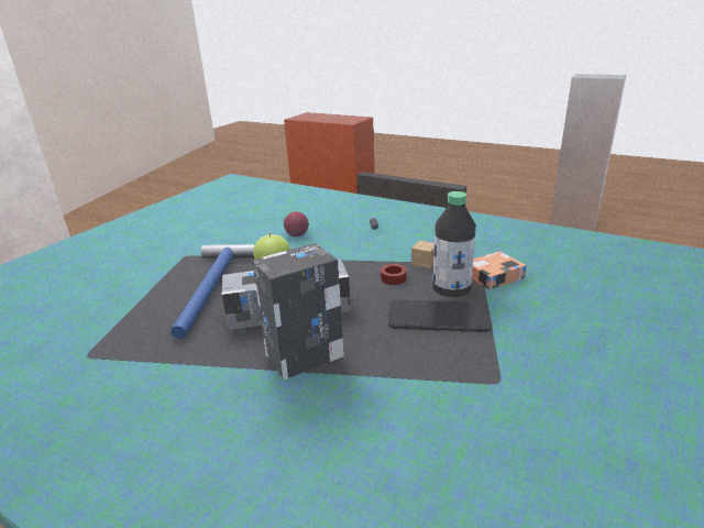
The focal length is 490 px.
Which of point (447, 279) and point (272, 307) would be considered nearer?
point (272, 307)

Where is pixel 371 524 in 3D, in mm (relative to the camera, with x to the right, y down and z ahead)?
(19, 257, 488)

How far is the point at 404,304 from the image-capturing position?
2.722 feet

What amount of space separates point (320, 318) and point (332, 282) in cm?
5.4

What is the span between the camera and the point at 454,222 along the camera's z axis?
0.804 metres

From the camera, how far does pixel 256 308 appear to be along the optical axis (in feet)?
2.588

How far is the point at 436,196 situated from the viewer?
235.6 centimetres

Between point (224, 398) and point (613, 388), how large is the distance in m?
0.508

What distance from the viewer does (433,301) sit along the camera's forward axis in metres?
0.832

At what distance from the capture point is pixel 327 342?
697 millimetres

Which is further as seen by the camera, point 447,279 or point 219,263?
point 219,263

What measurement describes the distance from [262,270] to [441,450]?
1.005ft

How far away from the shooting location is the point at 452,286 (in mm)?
849

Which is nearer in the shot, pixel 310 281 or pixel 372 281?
pixel 310 281

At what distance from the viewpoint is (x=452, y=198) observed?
2.620ft

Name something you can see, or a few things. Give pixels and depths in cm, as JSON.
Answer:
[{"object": "bottle", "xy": [453, 248], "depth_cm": 81.6}, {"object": "box", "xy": [497, 270], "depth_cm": 88.3}, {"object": "block", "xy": [422, 254], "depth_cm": 94.6}, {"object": "ball", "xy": [296, 223], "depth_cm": 108.0}]

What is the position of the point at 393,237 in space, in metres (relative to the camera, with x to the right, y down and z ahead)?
(0.091, -0.060, 1.094)

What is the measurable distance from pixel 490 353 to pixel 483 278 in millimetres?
197
